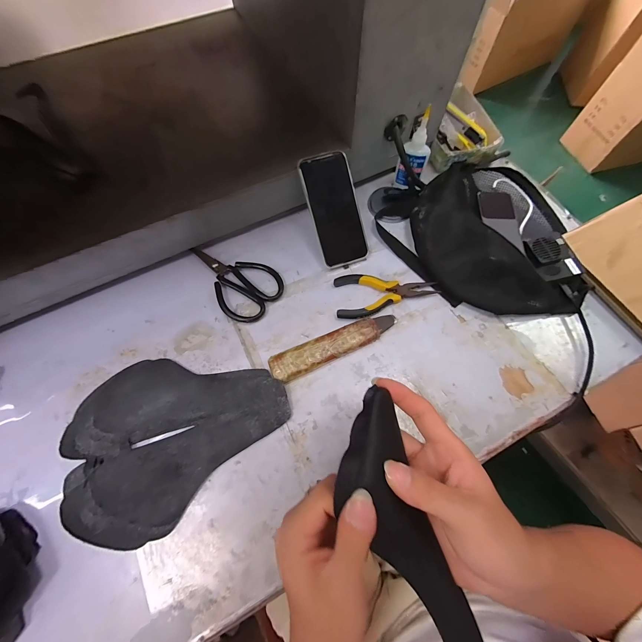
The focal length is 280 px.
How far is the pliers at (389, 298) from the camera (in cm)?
42.8
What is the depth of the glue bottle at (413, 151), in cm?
45.9
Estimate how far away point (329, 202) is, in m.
0.43
